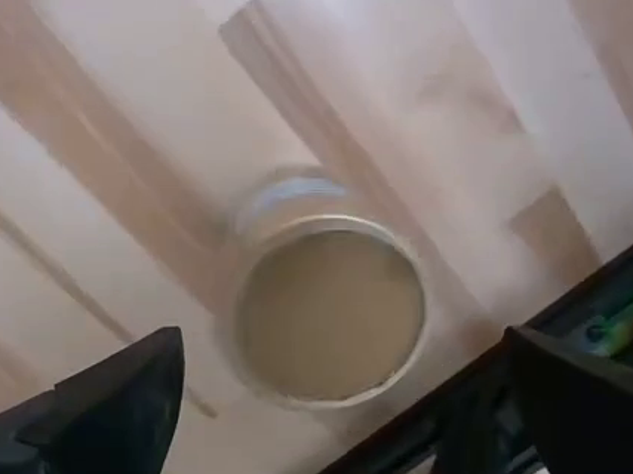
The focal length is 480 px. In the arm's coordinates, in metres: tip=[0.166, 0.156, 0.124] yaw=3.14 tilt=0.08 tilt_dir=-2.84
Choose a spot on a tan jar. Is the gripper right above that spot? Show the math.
Tan jar: pixel (329, 310)
Going straight down, the gripper lands at: (339, 309)
Offset right in the image ≈ -0.002 m
Offset up in the image ≈ 0.000 m
Image right, in the arm's axes = (cos(yaw), sin(yaw)) = (cos(3.14), sin(3.14)) = (-1.000, 0.002)
Image up, in the arm's axes = (-sin(yaw), cos(yaw)) = (-0.002, -1.000)
Move = offset right × image right + offset up × image up = -0.002 × (-1.000, 0.002) + 0.000 × (-0.002, -1.000) = (0.002, 0.000) m
Goal = tip + move = (0.166, 0.156) + (0.002, 0.000) = (0.168, 0.156) m
Distance to move = √(0.002² + 0.000²) = 0.002 m
Lined up (within 0.02 m)? 0.002 < 0.02, so yes
